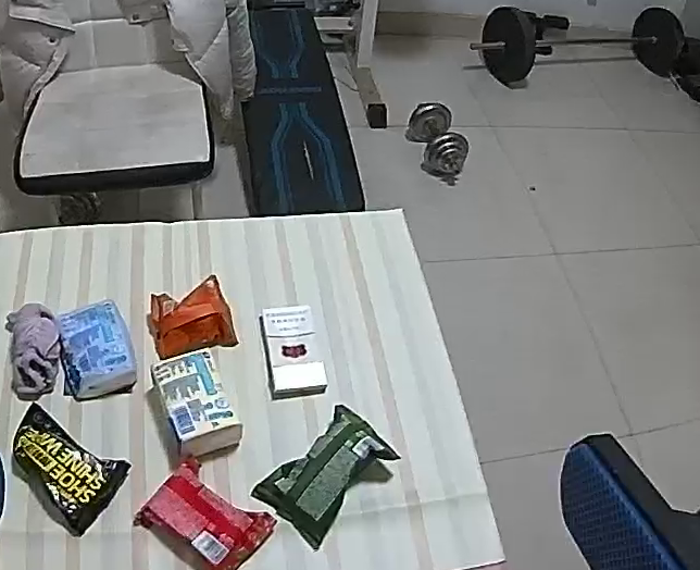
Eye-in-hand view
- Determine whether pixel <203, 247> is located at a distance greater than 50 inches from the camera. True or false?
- False.
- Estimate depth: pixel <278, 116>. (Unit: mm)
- Looks like 1588 millimeters.
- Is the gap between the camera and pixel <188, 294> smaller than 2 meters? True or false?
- True.
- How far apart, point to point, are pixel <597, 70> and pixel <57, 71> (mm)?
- That's roughly 1771 millimeters.
